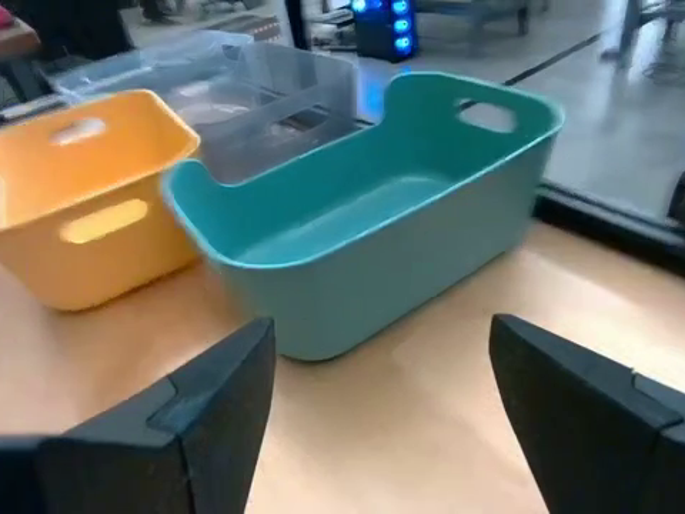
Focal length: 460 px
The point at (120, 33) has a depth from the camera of 122 inches.
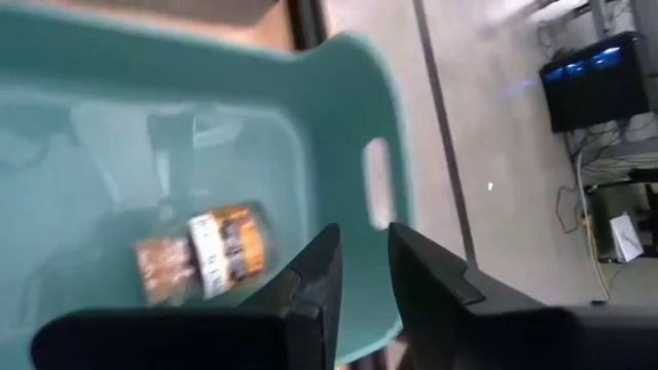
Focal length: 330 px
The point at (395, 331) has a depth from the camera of 5 inches.
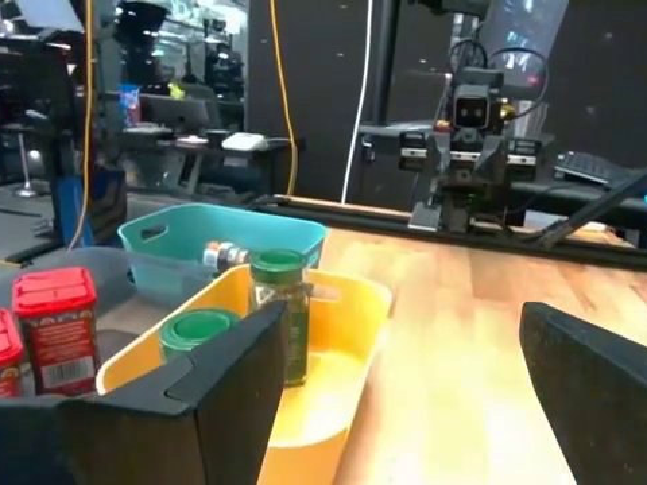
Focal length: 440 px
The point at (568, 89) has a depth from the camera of 107 inches.
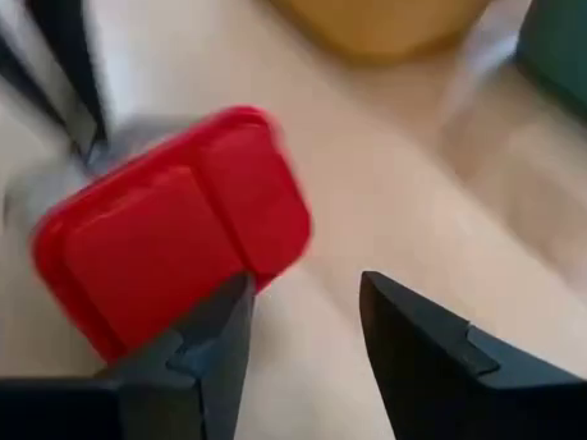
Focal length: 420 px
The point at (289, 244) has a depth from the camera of 5 inches.
